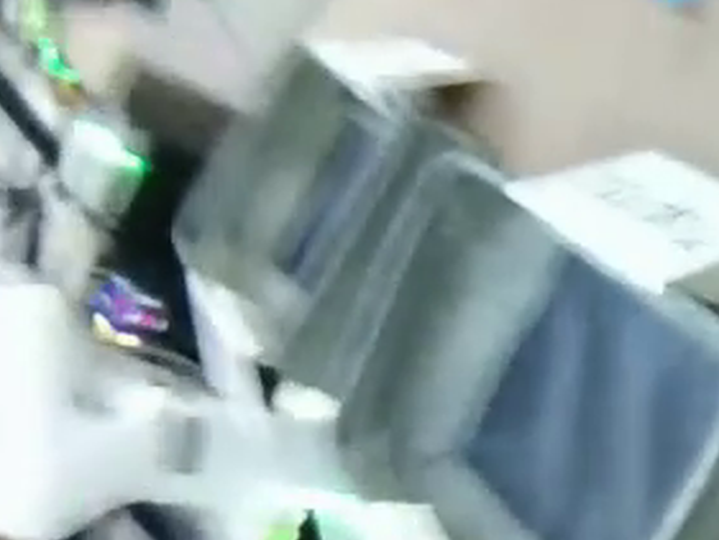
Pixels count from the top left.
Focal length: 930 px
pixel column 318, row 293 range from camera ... 660 millimetres
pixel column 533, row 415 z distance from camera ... 581 millimetres
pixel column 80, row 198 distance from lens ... 1955 millimetres
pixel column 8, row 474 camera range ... 766 millimetres
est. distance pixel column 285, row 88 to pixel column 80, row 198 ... 1208 millimetres
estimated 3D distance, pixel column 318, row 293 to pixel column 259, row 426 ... 164 millimetres
